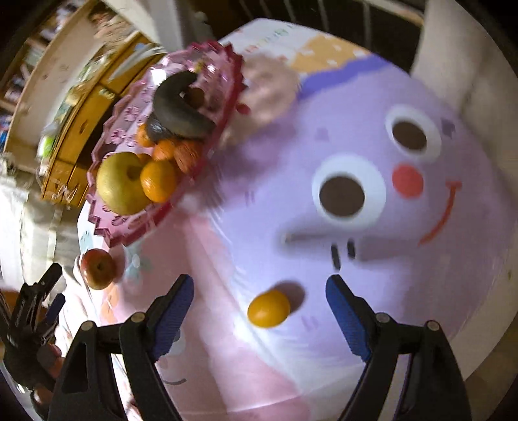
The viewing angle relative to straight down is 23 deg.
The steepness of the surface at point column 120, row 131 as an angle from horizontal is 46 deg.
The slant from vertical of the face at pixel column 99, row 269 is 12 deg.
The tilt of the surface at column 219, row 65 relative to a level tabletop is 46 deg.
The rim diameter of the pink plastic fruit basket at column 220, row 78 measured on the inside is 0.261 m.
